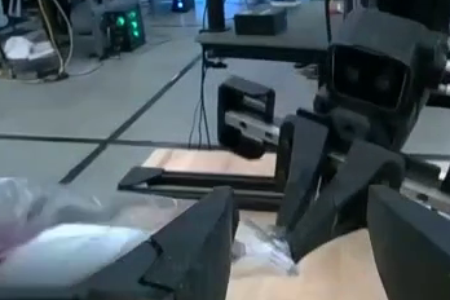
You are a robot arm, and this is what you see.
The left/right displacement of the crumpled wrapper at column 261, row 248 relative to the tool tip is 0.9 cm to the left.
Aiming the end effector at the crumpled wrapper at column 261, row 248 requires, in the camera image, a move down.
